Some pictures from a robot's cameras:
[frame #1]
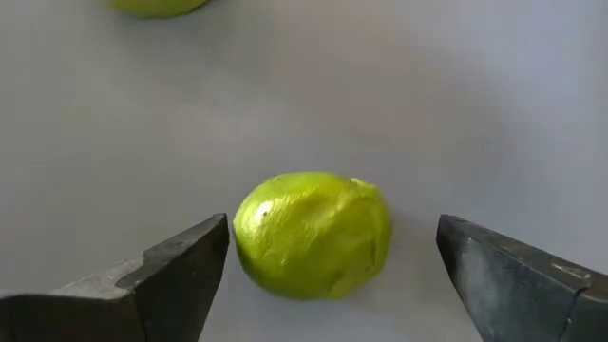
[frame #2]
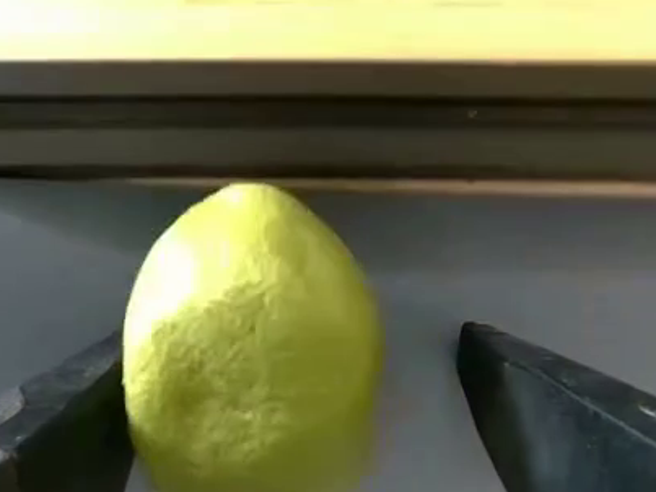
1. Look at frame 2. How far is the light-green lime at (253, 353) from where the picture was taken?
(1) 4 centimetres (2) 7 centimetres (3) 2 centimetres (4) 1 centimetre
2
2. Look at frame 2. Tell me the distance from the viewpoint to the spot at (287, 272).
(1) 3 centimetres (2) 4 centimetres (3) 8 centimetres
3
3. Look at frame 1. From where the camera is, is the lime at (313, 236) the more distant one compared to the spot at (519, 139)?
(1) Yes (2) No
2
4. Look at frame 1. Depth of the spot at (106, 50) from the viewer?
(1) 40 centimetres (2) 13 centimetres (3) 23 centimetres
2
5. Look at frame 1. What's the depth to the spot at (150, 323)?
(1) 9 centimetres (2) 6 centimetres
2
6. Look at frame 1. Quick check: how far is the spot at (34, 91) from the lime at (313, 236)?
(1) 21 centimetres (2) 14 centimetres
2
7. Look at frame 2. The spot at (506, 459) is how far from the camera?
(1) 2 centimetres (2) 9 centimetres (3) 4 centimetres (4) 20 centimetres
2
